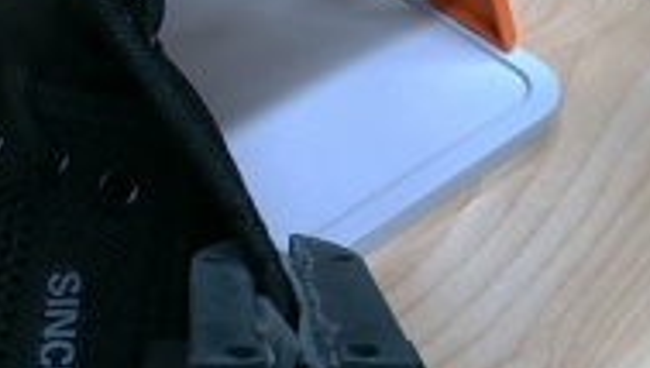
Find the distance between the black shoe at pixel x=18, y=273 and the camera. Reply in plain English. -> The range from the camera to the black shoe at pixel x=18, y=273 is 0.125m.
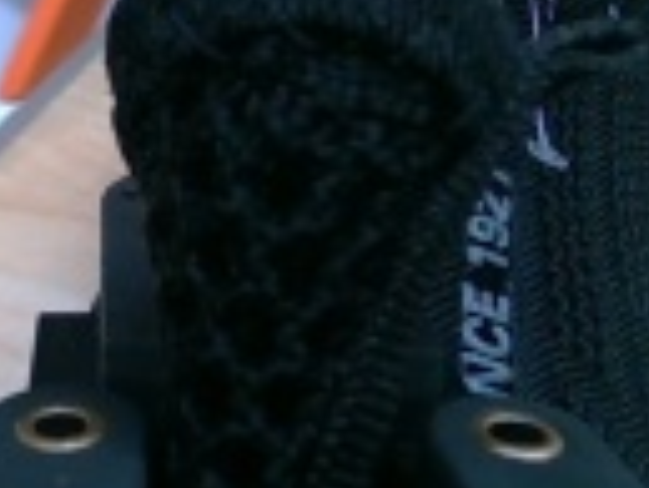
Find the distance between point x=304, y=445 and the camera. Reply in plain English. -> The range from the camera to point x=304, y=445 is 0.080m.
